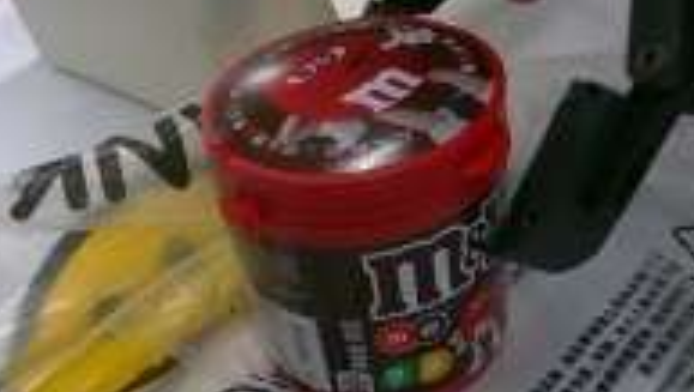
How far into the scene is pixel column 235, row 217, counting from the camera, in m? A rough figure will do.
0.16 meters
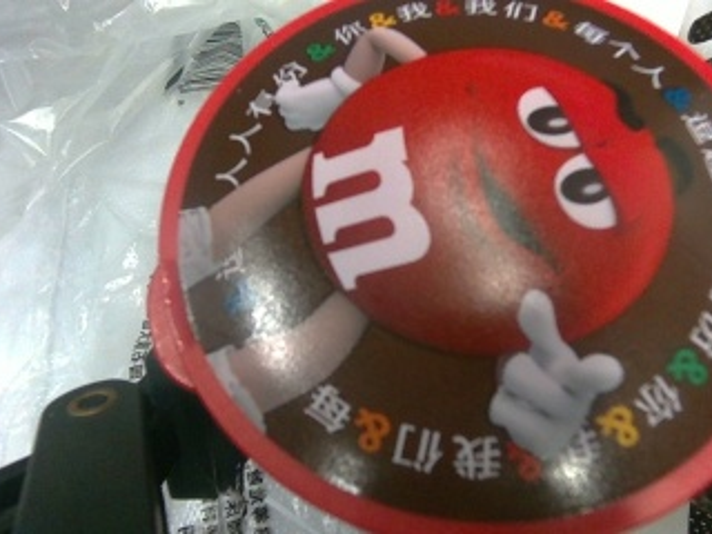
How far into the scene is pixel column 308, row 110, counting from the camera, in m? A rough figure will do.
0.05 meters
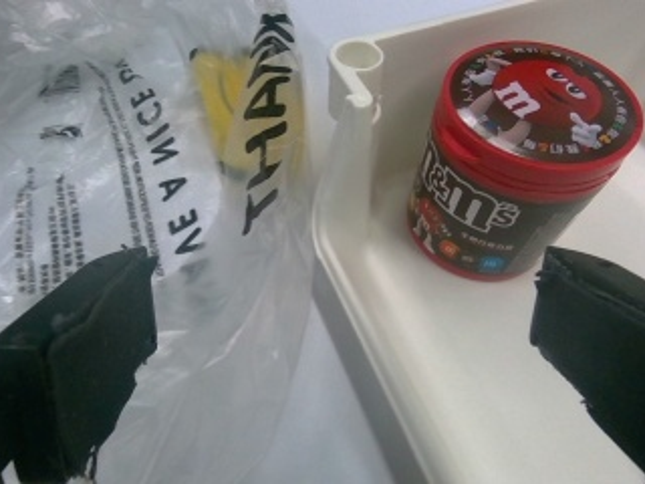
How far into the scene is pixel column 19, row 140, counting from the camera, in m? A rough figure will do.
0.23 meters
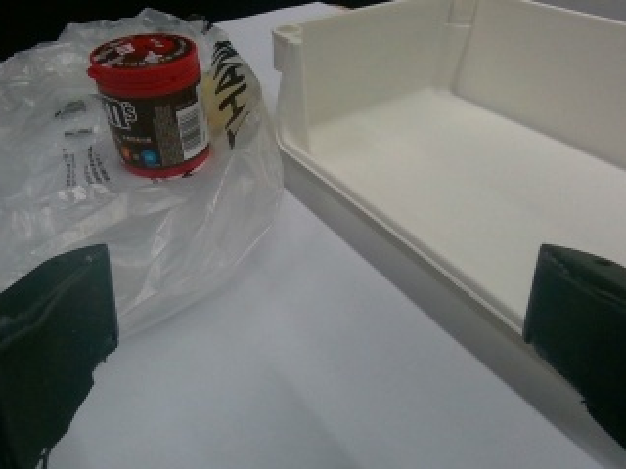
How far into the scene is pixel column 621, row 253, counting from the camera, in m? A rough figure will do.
0.25 meters
